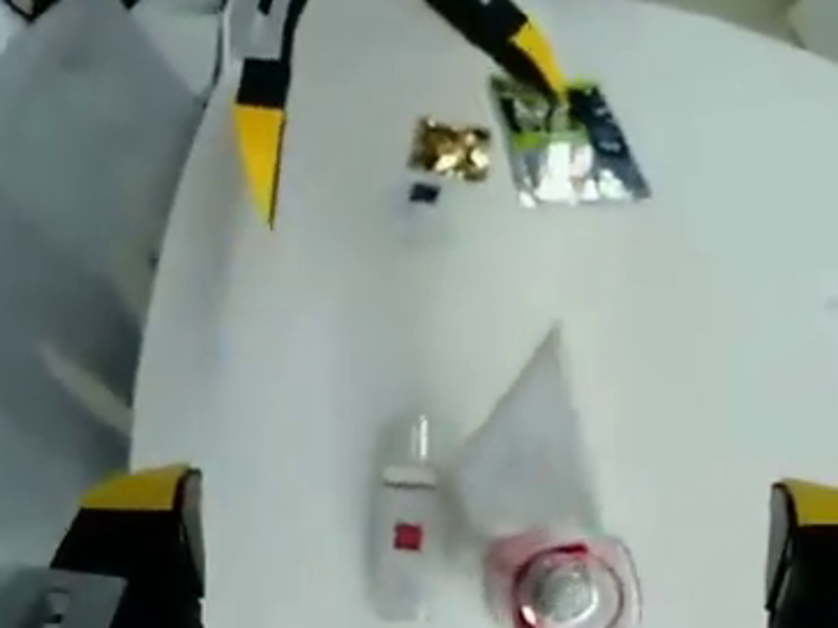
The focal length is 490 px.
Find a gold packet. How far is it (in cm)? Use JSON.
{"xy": [453, 148], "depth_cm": 40.5}
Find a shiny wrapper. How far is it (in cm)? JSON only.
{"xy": [566, 146], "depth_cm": 42.6}
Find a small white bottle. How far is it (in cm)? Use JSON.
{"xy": [405, 541], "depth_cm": 22.7}
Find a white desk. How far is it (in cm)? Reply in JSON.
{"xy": [802, 305], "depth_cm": 39.3}
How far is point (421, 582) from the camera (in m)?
0.219
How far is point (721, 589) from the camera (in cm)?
25.8
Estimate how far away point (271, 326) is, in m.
0.305
